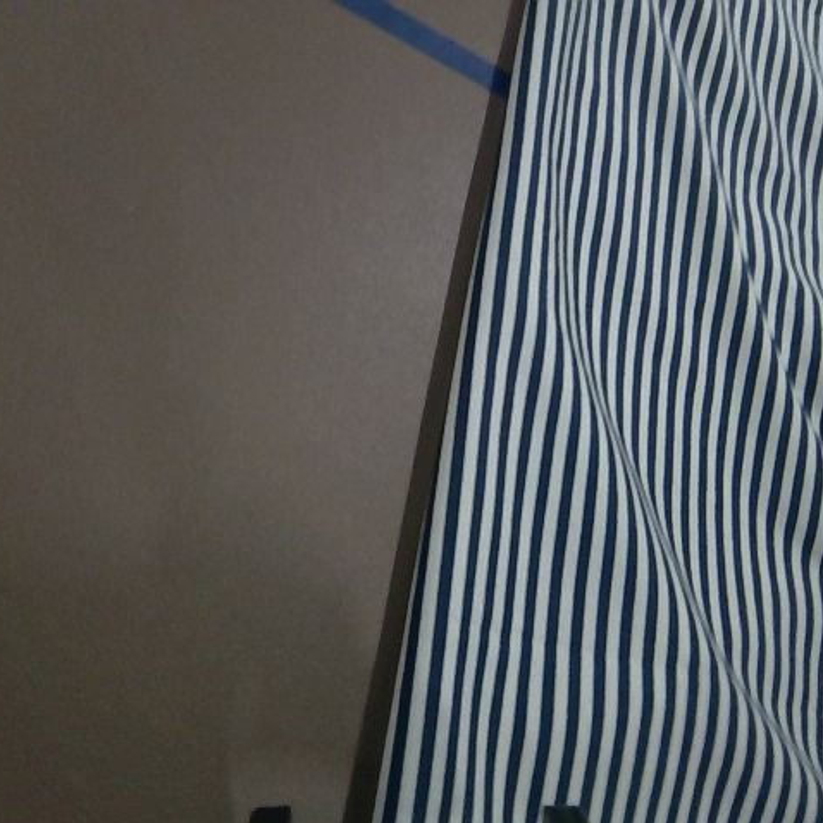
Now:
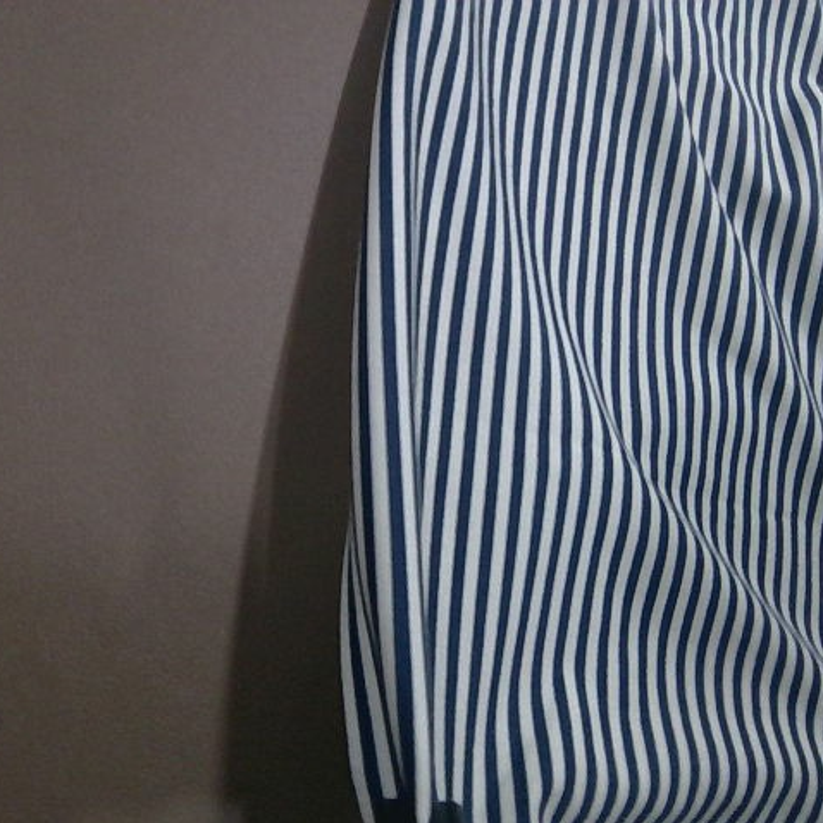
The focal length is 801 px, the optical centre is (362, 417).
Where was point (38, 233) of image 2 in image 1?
[154, 484]
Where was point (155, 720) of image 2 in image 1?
out of view
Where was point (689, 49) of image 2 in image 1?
[762, 243]
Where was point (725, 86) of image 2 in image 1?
[797, 282]
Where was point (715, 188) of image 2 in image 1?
[793, 386]
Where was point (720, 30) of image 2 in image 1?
[789, 222]
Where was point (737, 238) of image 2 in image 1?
[817, 436]
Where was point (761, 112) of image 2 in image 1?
out of view
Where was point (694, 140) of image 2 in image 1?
[770, 335]
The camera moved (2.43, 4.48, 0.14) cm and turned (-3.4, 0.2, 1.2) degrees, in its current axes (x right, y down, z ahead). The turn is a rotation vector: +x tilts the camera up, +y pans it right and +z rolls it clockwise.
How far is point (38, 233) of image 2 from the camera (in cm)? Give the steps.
Same point in image 1: (154, 484)
Lens distortion: small
Corrected for the turn = (154, 484) rotated by (3.4, -0.2, -1.2) degrees = (153, 441)
Parallax in y = 441 - 233 = 208 px
Pixels from centre = 441 - 417 = 24 px
Depth = (focal length × move down - pixels from centre × move ahead) / parallax = (801 × 4.48 - 24 × 0.14) / 208 = (3588.48 - 3.36) / 208 = 3585.12 / 208 = 17.2 cm
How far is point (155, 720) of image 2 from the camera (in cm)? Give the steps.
Same point in image 1: out of view, so can't triangulate
Depth by eye ≈ 16.5 cm
